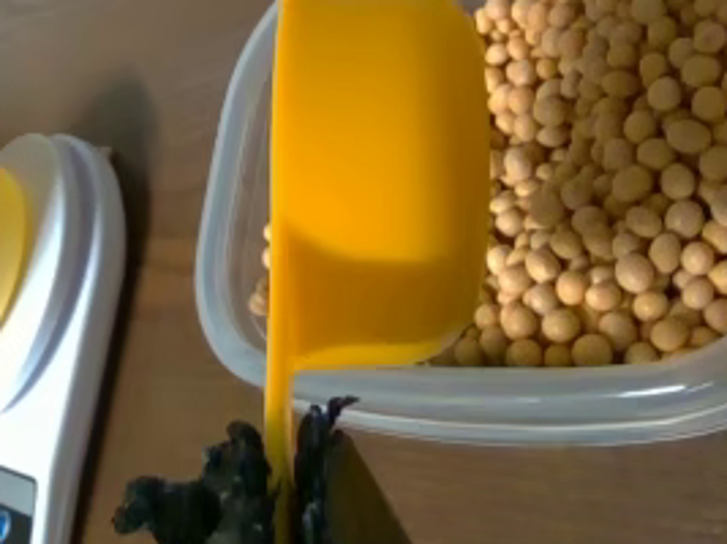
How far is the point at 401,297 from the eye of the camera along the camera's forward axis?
0.347ft

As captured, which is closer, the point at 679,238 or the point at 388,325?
the point at 388,325

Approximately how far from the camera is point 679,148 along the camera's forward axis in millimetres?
173

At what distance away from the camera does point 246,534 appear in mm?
79

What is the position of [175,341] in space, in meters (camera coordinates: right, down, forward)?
(-0.077, 0.028, 0.357)

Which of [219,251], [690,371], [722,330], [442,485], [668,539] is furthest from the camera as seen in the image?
[442,485]

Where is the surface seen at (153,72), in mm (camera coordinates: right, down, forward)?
(-106, -100, 429)

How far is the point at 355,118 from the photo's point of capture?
10.4cm

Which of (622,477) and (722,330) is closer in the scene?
(722,330)

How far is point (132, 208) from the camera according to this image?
406 mm

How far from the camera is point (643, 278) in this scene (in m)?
0.170

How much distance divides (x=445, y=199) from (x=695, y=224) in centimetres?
8.1

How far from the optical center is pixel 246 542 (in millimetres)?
78

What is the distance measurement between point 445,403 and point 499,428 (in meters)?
0.013

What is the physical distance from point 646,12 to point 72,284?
266 millimetres

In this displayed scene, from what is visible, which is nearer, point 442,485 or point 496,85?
point 496,85

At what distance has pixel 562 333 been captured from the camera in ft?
0.577

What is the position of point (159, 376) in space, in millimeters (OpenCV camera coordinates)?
(-84, 42, 357)

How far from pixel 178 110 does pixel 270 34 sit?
177 mm

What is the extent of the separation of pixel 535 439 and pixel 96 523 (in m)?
0.254

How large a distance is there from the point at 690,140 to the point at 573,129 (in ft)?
0.098

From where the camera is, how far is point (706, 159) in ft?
0.557

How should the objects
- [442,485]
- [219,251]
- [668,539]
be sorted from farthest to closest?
[442,485] → [219,251] → [668,539]
